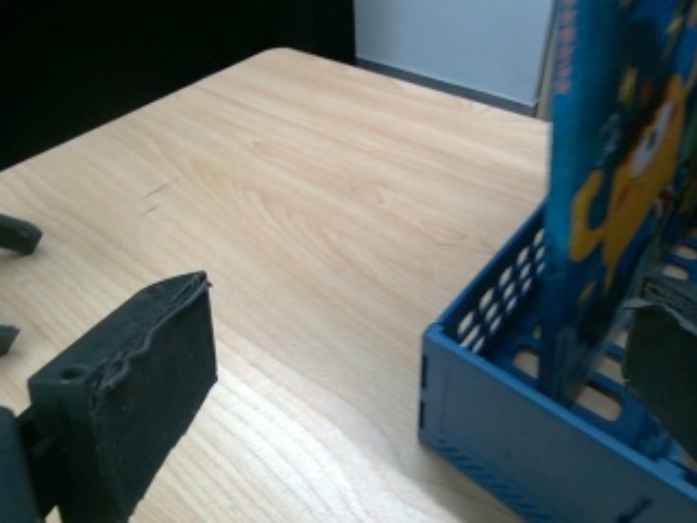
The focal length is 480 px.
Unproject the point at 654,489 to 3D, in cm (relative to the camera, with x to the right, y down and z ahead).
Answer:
(8.9, 6.6, 13.1)

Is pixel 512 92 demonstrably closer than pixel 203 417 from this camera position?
No

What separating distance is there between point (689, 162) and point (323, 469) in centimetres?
24.3

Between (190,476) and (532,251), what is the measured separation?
20.4cm

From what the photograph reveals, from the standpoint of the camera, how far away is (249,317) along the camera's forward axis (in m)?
0.301

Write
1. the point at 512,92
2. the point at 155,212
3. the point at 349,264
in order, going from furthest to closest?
the point at 512,92
the point at 155,212
the point at 349,264

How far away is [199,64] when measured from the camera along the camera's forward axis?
1670mm

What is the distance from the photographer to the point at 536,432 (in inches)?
6.15

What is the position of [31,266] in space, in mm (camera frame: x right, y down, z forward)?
(-227, 4, 352)

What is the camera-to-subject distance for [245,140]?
0.455 metres

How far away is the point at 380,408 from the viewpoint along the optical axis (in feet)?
0.812

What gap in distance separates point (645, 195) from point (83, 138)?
0.492m

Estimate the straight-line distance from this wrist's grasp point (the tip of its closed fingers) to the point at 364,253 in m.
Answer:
0.220

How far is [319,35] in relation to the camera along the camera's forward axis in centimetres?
151.8

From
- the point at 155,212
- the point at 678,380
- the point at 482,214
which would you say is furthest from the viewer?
the point at 155,212

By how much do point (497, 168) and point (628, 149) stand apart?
232 millimetres

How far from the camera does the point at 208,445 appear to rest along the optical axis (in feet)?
0.799

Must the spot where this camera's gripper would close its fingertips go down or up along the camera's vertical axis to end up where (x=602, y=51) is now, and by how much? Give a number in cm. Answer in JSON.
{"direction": "up", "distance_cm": 6.2}

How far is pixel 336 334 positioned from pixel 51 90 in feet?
4.697

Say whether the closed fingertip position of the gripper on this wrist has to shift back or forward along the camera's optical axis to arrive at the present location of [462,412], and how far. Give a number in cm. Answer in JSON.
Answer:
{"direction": "forward", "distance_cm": 7.3}

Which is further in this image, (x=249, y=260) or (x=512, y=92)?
(x=512, y=92)

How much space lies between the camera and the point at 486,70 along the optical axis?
1526 mm

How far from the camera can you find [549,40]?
133.7 cm

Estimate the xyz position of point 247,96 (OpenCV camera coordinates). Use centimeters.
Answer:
(-10.9, -17.9, 51.9)

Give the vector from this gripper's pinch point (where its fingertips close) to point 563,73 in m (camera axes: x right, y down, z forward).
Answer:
(0.040, -0.056, 0.008)

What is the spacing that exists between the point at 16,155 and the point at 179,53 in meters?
0.585

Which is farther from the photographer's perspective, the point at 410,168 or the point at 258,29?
the point at 258,29
